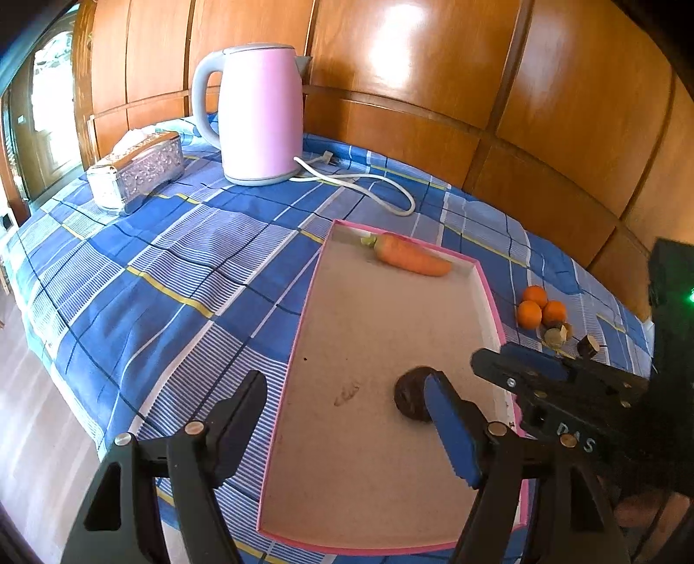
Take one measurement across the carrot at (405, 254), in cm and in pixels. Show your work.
Real size: about 3.6 cm
Opposite edges: (400, 269), (411, 240)
Size in pixels = sqrt((411 - 400)^2 + (269 - 240)^2) = 31 px
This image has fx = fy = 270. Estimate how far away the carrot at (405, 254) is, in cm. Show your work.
Distance = focal length * real size / size in pixels = 270 * 3.6 / 31 = 31.4 cm
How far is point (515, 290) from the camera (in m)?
0.336
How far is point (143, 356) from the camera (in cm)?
17.6
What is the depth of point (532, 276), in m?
0.369
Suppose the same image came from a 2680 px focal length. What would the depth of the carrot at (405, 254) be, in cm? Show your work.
Distance = focal length * real size / size in pixels = 2680 * 3.6 / 31 = 311.2 cm
